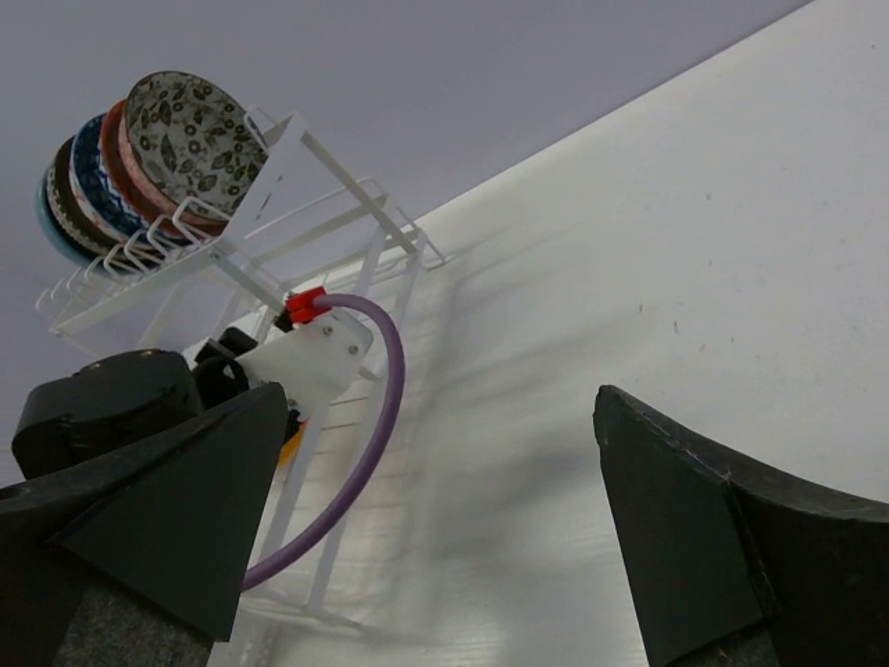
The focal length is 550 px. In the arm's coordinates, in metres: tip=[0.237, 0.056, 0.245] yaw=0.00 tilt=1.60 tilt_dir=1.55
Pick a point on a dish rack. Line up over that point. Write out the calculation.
Dish rack: pixel (118, 281)
Going straight down, the gripper lands at: (712, 611)
Gap right in the image ~ -0.345 m
Gap up in the image ~ 0.253 m
Image right, in the arm's axes = (cos(yaw), sin(yaw)) = (cos(0.00), sin(0.00)) = (1.000, 0.000)
Image up, in the arm's axes = (-sin(yaw), cos(yaw)) = (0.000, 1.000)
Move = gap right * image right + gap up * image up = -0.345 * (1.000, 0.000) + 0.253 * (0.000, 1.000) = (-0.345, 0.253) m
Target = tip + move = (0.237, 0.056) + (-0.345, 0.253) = (-0.108, 0.309) m
Distance to move = sqrt((-0.345)**2 + 0.253**2) = 0.428 m
Lined up to begin with (within 0.02 m)? 0.428 >= 0.02, so no
